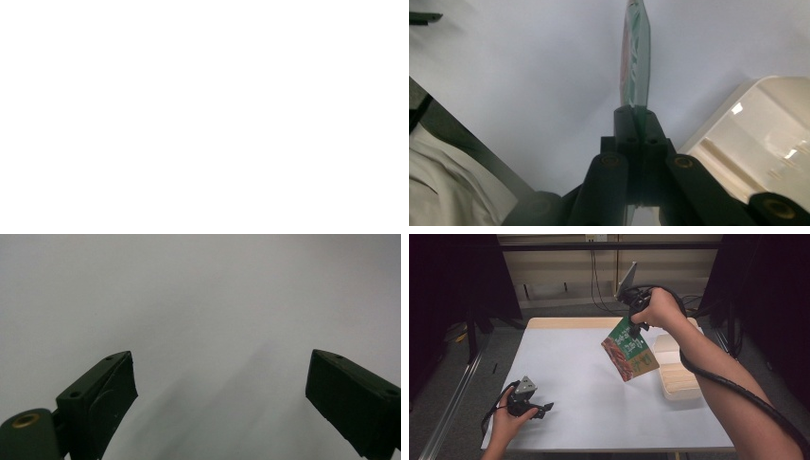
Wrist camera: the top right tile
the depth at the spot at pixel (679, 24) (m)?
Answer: ~0.308 meters
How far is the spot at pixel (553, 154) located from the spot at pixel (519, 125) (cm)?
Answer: ~6.9 centimeters
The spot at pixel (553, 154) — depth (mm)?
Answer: ~362 millimeters
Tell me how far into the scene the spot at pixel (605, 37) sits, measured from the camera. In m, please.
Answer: ~0.320 meters
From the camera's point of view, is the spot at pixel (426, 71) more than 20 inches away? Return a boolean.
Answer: false
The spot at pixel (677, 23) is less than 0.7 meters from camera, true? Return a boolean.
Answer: true
